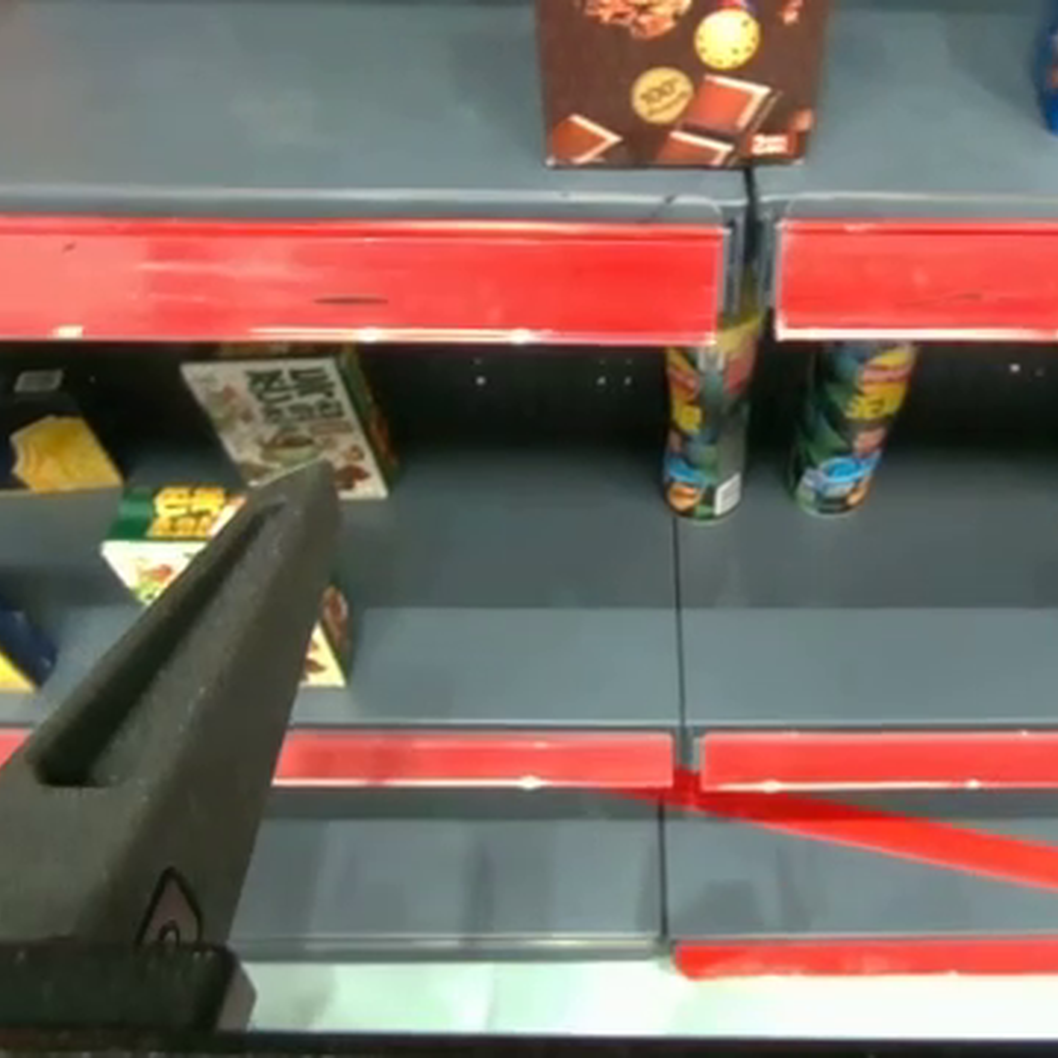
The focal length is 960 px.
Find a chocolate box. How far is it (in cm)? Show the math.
Location: (677, 74)
Opposite edges: (545, 83), (815, 83)
Span in pixels = 815 - 545 = 270 px
Actual span ~ 8.8 cm
Depth = focal length * actual span / span in pixels = 960 * 8.8 / 270 = 31.3 cm
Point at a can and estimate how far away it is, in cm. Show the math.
Location: (859, 368)
Opposite edges: (800, 415), (886, 434)
Span in pixels = sqrt((886 - 800)**2 + (434 - 415)**2) = 88 px
Actual span ~ 6.0 cm
Depth = focal length * actual span / span in pixels = 960 * 6.0 / 88 = 65.5 cm
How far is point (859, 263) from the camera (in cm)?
32.6
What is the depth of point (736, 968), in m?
0.908
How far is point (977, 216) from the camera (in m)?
0.320
